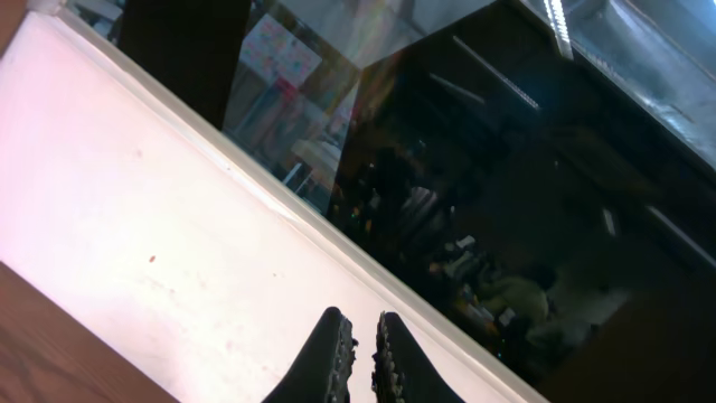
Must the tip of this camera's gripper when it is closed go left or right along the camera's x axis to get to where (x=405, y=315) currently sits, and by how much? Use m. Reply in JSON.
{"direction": "right", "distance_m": 0.069}

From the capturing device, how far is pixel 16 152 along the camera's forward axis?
0.541 metres

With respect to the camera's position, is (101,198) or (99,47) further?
(101,198)

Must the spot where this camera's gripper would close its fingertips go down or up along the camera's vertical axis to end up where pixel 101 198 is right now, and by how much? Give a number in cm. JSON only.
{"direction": "up", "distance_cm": 4.0}

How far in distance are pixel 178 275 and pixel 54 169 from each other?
0.802ft

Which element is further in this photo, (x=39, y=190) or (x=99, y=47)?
(x=39, y=190)

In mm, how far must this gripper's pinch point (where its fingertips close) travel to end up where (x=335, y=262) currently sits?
444

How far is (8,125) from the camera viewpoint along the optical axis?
1.753 feet

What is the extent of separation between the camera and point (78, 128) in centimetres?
52.8

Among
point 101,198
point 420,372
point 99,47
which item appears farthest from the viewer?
point 101,198

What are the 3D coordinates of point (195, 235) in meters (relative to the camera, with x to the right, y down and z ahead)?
(-0.246, 0.049, 0.540)

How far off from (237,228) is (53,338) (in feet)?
1.013

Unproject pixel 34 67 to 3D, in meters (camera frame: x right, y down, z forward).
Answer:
(-0.469, -0.194, 0.517)

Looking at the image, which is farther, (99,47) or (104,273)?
(104,273)

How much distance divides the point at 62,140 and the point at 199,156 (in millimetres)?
213

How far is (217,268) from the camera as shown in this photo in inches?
21.47

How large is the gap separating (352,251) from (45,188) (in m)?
0.477

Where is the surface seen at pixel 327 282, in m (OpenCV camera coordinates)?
(-0.049, 0.118, 0.539)

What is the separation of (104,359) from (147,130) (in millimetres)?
354

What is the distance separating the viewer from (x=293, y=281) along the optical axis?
1.777 feet

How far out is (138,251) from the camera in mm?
550

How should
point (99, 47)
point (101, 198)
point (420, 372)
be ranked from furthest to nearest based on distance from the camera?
point (101, 198) → point (99, 47) → point (420, 372)

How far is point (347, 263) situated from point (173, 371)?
0.332m

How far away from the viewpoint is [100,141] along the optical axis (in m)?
0.529

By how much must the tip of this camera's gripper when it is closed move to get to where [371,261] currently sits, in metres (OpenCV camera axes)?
(0.019, 0.057, 0.467)

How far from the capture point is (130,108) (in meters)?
0.517

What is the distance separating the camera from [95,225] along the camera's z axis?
0.549m
